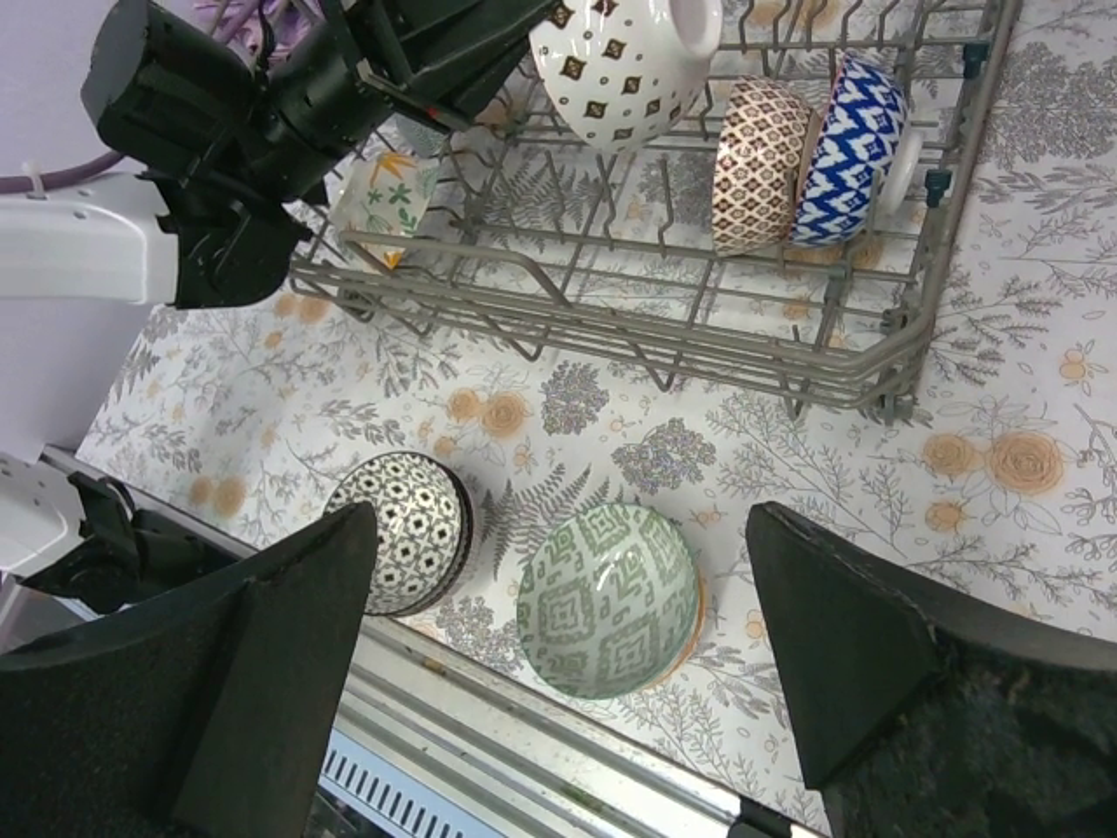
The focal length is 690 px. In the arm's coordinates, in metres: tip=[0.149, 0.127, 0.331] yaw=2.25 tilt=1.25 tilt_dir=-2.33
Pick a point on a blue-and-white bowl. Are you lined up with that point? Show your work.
Blue-and-white bowl: at (866, 114)
Where the gripper would land if lowered vertically: (759, 618)
Offset right in the image ≈ 0.098 m
Offset up in the image ≈ 0.251 m
Image right, in the arm's axes = (cos(yaw), sin(yaw)) = (cos(2.25), sin(2.25)) = (-0.628, 0.778)
Image up, in the arm's axes = (-sin(yaw), cos(yaw)) = (-0.778, -0.628)
Move = offset right * image right + offset up * image up = 0.098 * (-0.628, 0.778) + 0.251 * (-0.778, -0.628) = (-0.257, -0.081) m
Goal = tip + move = (0.149, 0.127) + (-0.257, -0.081) = (-0.108, 0.046) m
Length of the move = sqrt((-0.257)^2 + (-0.081)^2) = 0.269 m
Lined up (within 0.02 m)? 0.269 >= 0.02, so no
